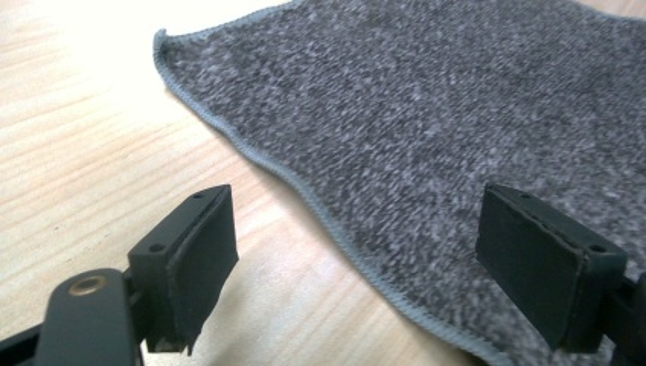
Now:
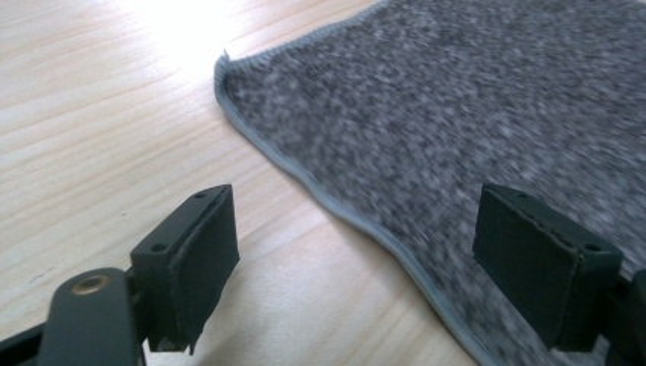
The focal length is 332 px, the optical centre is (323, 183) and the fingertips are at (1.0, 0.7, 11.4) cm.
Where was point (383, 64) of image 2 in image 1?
[312, 41]
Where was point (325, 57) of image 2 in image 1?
[260, 34]
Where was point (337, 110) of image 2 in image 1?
[265, 78]
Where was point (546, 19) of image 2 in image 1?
[469, 6]
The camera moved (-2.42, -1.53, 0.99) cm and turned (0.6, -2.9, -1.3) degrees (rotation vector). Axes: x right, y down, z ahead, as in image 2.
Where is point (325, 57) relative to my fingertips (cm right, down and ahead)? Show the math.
Match in image 1: (260, 34)
Lens distortion: small
With the camera's turn undone = (260, 34) rotated by (-0.6, 2.9, 1.3) degrees = (281, 38)
Shift in x = 281 - 325 = -44 px
Pixels from centre = 281 - 323 = -42 px
Depth = (focal length · move right - pixels from centre · move ahead) / shift = (332 · (-2.42) - (-42) · 0.99) / (-44) = (-803.44 - (-41.58)) / (-44) = -761.86 / (-44) = 17.3 cm
Right of the camera = (x - centre x) · depth / focal length = (325 - 323) · 17.3 / 332 = 0.1 cm
Down from the camera = (y - centre y) · depth / focal length = (57 - 183) · 17.3 / 332 = -6.6 cm
Offset = (right, down, depth) - fingertips = (0.1, -6.6, 17.3) - (1.0, 0.7, 11.4) = (-0.9, -7.3, 5.9) cm
If I closed now, would that point be between the fingertips? no
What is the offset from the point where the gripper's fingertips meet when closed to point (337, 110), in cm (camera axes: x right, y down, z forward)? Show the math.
Match in image 1: (265, 78)
Lens distortion: small
With the camera's turn undone = (265, 78) rotated by (-0.6, 2.9, 1.3) degrees = (285, 81)
Shift in x = 285 - 337 = -52 px
Pixels from centre = 285 - 323 = -38 px
Depth = (focal length · move right - pixels from centre · move ahead) / shift = (332 · (-2.42) - (-38) · 0.99) / (-52) = (-803.44 - (-37.62)) / (-52) = -765.82 / (-52) = 14.7 cm
Right of the camera = (x - centre x) · depth / focal length = (337 - 323) · 14.7 / 332 = 0.6 cm
Down from the camera = (y - centre y) · depth / focal length = (110 - 183) · 14.7 / 332 = -3.2 cm
Offset = (right, down, depth) - fingertips = (0.6, -3.2, 14.7) - (1.0, 0.7, 11.4) = (-0.4, -3.9, 3.3) cm
If I closed now, would that point be between the fingertips? no
